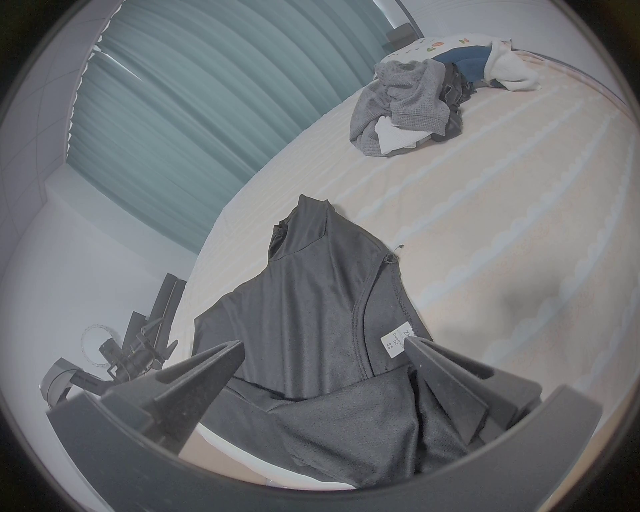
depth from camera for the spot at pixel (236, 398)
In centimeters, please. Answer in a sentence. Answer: The camera is separated from the spot at pixel (236, 398) by 21.7 centimeters.
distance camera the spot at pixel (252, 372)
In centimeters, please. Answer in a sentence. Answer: The camera is separated from the spot at pixel (252, 372) by 22.8 centimeters.
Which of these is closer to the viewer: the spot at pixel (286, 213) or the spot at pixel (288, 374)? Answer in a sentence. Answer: Looking at the spot at pixel (286, 213) and the spot at pixel (288, 374), the camera sits closer to the spot at pixel (288, 374).
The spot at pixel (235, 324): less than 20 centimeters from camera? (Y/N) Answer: N
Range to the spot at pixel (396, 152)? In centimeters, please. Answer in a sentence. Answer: Relative to the camera, the spot at pixel (396, 152) sits at a depth of 26.9 centimeters.
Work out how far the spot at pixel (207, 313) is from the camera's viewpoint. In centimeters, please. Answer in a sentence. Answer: The depth at the spot at pixel (207, 313) is 44.5 centimeters.
